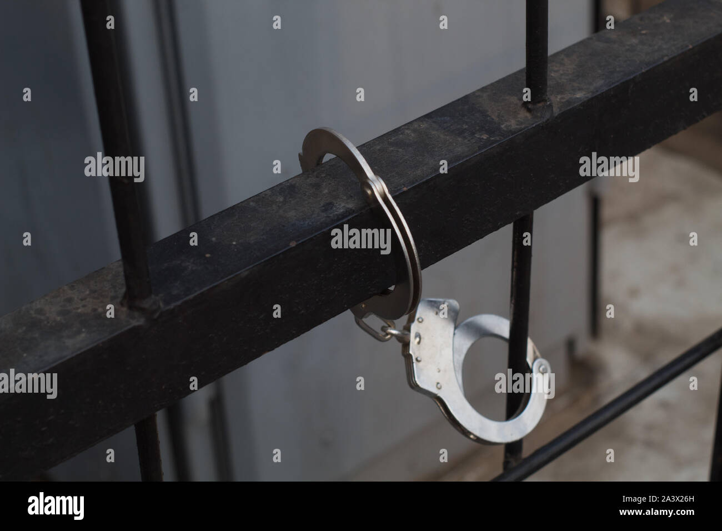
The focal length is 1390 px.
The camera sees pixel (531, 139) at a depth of 76 cm.
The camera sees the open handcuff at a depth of 79 cm.
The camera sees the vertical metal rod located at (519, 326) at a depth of 81 cm.
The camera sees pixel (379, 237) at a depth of 71 cm.
